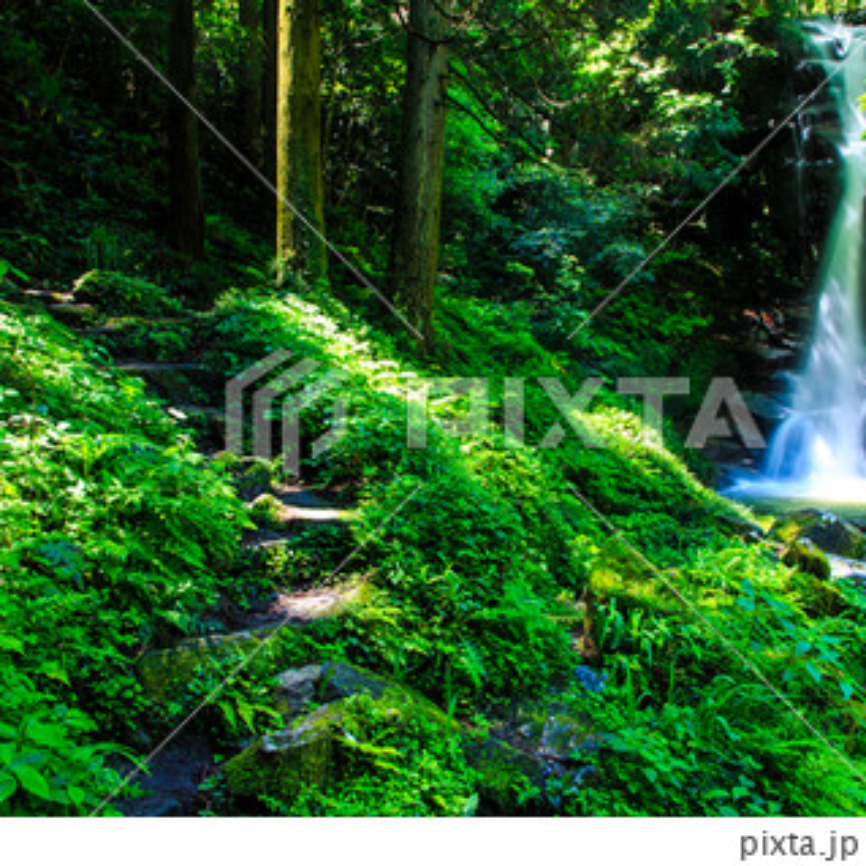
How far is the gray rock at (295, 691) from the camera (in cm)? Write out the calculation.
Opposite edges: (297, 667), (297, 716)
True span ≈ 19.5 cm
Span in the image = 716 - 667 = 49 px
Focal length ≈ 680 px
Depth = focal length · true span / span in the image = 680 · 19.5 / 49 = 270.6 cm
